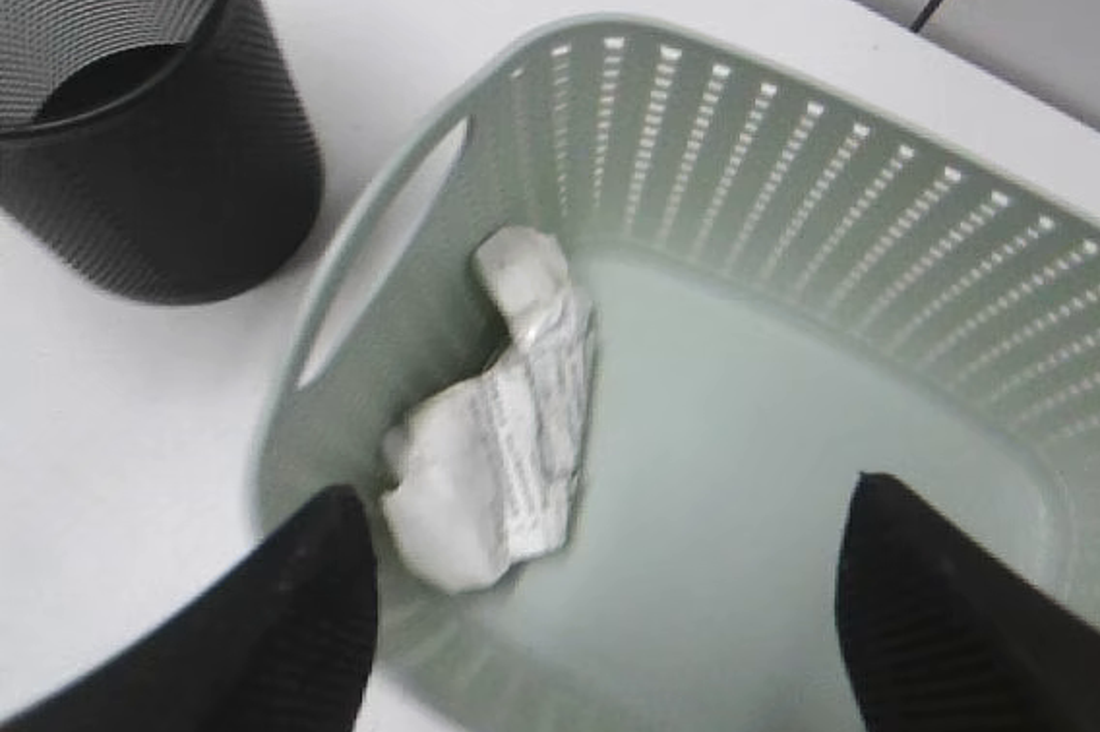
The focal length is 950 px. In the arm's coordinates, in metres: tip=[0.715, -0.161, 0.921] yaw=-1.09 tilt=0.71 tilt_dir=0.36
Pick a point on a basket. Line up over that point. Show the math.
Basket: at (814, 183)
Where the gripper would land: (557, 593)
Error right in the picture ≈ 0.056 m
Error up in the picture ≈ 0.089 m
Picture right, in the arm's axes = (cos(yaw), sin(yaw)) = (cos(-1.09), sin(-1.09)) = (0.462, -0.887)
Picture up, in the arm's axes = (-sin(yaw), cos(yaw)) = (0.887, 0.462)
Move = error right × picture right + error up × picture up = 0.056 × (0.462, -0.887) + 0.089 × (0.887, 0.462) = (0.105, -0.009) m
New position = tip + move = (0.715, -0.161) + (0.105, -0.009) = (0.820, -0.170) m
Length of the move = √(0.105² + (-0.009)²) = 0.105 m
Already lined up (within 0.02 m)? 0.105 ≥ 0.02, so no
